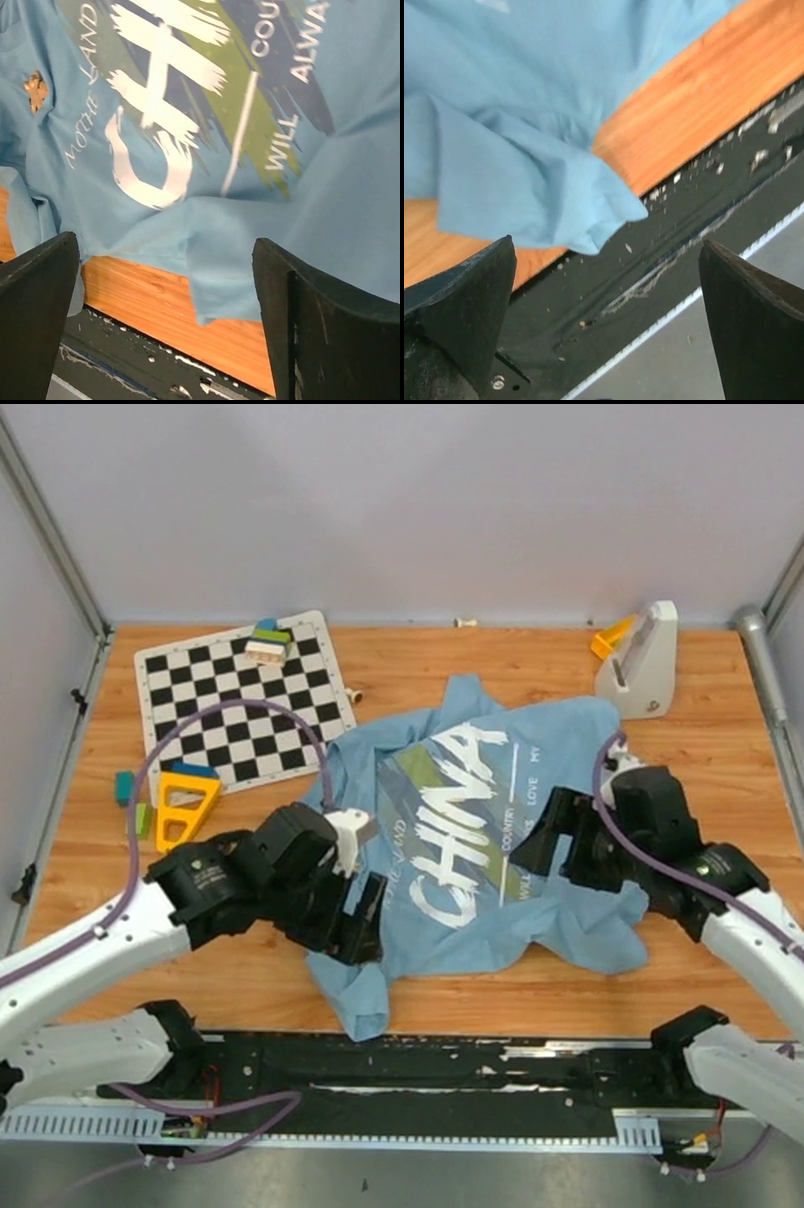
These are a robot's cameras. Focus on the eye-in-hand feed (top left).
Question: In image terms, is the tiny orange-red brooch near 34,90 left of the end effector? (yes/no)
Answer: yes

